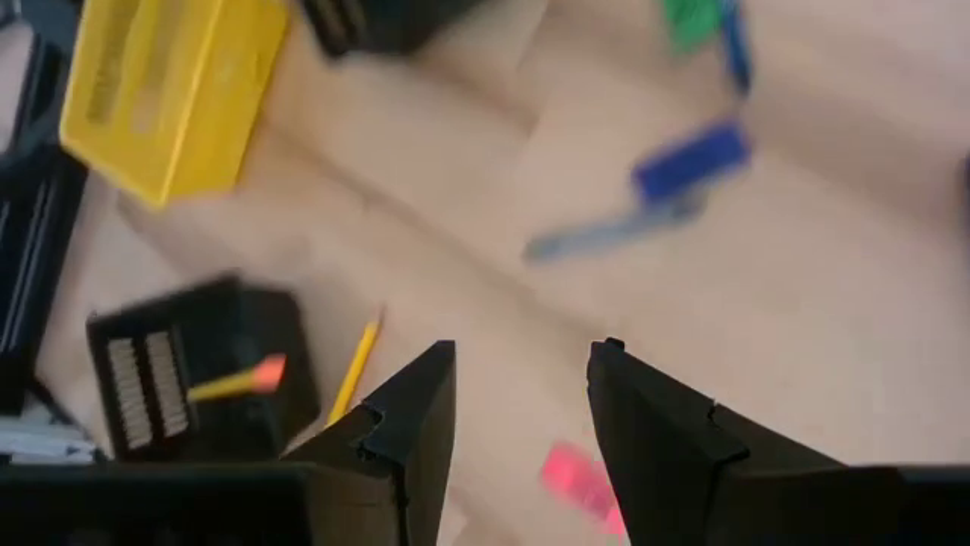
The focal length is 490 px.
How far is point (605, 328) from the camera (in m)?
0.249
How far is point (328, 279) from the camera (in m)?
0.317
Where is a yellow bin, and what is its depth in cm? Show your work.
Position in the image: (173, 55)
Endpoints: (72, 74), (256, 111)
Apparent size = sqrt((256 - 72)^2 + (111 - 74)^2) = 188 px
Real size ≈ 12.2 cm
Distance = focal length * real size / apparent size = 490 * 12.2 / 188 = 31.8 cm
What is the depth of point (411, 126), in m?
0.285
